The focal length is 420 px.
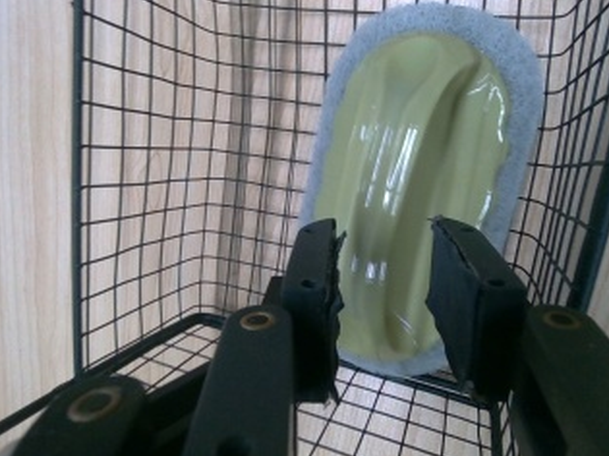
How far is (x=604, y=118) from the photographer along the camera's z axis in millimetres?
140

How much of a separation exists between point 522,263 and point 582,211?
30 mm

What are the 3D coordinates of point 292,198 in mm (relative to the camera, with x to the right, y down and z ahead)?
(-5, -14, 197)

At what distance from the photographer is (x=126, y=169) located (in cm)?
23.1

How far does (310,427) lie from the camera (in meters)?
0.213

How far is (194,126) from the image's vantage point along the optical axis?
8.32 inches

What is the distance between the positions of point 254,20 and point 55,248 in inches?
7.16

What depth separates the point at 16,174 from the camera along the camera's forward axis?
269mm

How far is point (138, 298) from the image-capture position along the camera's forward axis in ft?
0.805

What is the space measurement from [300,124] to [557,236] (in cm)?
11.8

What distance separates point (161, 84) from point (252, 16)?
0.058 m

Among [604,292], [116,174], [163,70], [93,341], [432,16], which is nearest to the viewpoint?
[432,16]

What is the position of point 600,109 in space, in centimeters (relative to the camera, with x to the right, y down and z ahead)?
(10.6, -4.3, 14.1)

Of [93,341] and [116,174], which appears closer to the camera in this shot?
[116,174]

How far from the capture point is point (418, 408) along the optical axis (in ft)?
0.619

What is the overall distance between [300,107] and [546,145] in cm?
10.4

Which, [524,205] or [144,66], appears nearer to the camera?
[524,205]

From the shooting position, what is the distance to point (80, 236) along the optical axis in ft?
0.466

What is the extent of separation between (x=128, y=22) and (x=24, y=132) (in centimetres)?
10.0

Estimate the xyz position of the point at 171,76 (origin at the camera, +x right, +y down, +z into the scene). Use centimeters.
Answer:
(-6.5, -7.5, 21.2)

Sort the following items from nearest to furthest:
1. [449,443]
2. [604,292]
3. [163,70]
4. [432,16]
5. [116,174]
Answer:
[432,16] < [604,292] < [449,443] < [163,70] < [116,174]

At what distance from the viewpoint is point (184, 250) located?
0.735 ft

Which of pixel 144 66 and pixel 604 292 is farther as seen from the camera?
pixel 144 66
